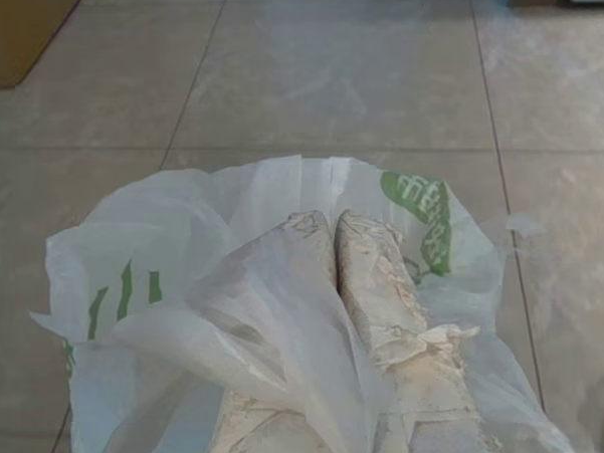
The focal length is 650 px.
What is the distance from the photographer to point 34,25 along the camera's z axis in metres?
1.513

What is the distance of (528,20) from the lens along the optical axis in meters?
1.534

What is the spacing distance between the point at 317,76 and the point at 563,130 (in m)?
0.507

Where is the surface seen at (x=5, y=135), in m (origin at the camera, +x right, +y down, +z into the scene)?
(-0.611, -0.187, 1.311)

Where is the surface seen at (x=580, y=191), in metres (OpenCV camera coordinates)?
(0.461, -0.057, 1.099)

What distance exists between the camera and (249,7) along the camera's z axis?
1.667m

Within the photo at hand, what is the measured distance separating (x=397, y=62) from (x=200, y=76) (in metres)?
0.429

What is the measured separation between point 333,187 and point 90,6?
1.678m

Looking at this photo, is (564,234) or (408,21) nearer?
(564,234)

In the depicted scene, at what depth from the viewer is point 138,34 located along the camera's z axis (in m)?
1.594

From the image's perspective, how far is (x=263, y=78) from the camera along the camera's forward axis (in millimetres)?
1413

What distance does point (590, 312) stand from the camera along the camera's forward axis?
91.2 cm

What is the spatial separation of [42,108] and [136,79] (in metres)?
0.211

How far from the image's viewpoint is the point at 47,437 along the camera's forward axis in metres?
0.804

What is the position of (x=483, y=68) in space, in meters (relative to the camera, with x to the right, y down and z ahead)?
(0.378, -0.329, 1.395)

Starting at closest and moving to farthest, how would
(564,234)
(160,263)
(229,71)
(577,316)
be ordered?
(160,263) < (577,316) < (564,234) < (229,71)

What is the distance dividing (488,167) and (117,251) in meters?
1.014

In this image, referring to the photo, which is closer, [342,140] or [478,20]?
[342,140]

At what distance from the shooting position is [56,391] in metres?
0.852

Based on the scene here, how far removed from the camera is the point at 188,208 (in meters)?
0.243

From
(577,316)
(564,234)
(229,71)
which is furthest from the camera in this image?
(229,71)

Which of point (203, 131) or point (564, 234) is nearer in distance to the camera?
point (564, 234)

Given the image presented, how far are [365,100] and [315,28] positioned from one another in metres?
0.332
